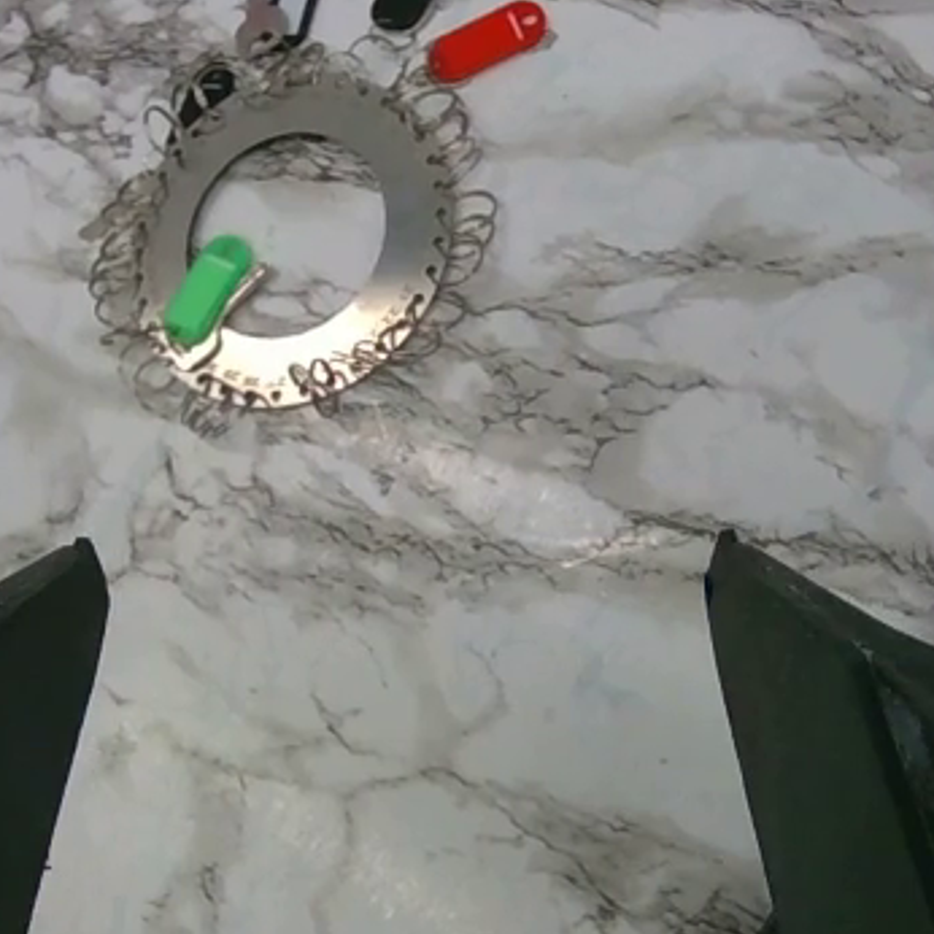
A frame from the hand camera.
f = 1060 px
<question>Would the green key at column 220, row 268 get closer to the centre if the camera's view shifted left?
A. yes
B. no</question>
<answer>A. yes</answer>
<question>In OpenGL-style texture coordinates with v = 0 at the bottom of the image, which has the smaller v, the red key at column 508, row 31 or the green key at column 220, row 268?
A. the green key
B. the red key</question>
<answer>A. the green key</answer>
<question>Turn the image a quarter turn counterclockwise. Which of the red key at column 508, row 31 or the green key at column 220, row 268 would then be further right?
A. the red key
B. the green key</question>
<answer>B. the green key</answer>
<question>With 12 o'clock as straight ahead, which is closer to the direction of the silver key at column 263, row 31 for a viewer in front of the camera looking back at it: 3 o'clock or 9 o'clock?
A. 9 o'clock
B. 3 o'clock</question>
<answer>B. 3 o'clock</answer>
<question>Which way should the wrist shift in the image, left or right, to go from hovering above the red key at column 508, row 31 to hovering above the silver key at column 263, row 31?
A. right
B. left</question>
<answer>B. left</answer>
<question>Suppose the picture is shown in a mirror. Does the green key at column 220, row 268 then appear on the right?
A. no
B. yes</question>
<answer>B. yes</answer>
